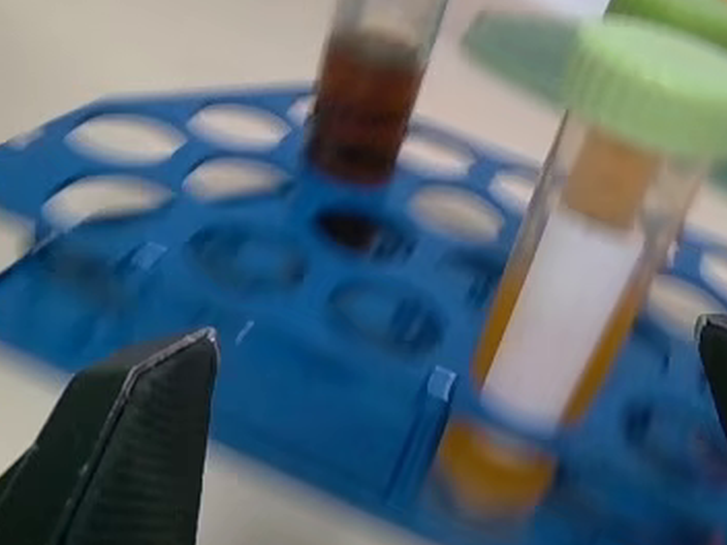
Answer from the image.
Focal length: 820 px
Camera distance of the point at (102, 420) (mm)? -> Around 73 mm.
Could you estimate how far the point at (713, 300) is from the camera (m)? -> Around 0.243 m.
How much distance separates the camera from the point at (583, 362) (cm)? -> Around 15.7 cm.
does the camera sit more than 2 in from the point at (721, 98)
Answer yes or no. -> Yes.
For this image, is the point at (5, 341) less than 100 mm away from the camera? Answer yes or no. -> No.
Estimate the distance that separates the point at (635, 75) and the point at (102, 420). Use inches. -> Around 3.7 in.
